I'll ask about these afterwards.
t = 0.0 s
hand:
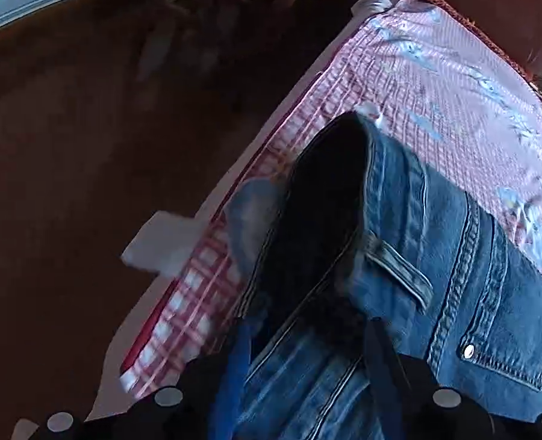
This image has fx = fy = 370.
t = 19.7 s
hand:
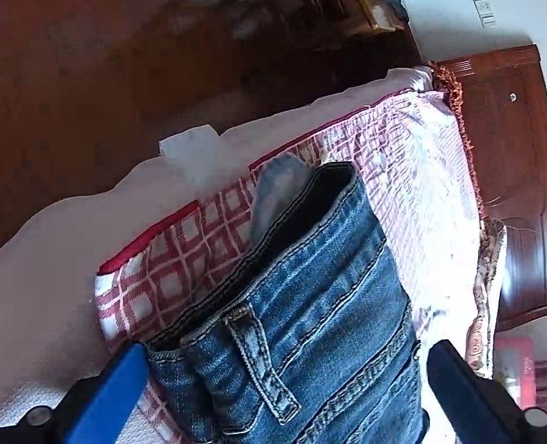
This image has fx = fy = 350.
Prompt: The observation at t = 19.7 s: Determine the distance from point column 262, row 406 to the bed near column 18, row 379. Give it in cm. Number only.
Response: 8.5

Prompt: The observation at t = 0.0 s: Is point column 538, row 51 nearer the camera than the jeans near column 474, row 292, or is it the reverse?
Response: jeans near column 474, row 292

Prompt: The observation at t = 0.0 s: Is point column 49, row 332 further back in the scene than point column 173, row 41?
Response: no

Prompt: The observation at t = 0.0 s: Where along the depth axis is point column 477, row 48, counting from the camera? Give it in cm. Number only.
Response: 106.2

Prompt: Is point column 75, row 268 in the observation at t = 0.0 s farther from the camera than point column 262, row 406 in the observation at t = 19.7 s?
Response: yes

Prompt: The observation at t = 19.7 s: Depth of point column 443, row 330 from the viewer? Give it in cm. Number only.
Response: 53.4

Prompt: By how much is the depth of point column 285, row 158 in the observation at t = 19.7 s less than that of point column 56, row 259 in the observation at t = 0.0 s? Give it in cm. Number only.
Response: 46.7

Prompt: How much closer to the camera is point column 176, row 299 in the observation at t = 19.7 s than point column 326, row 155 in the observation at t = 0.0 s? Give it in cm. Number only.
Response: 8.7

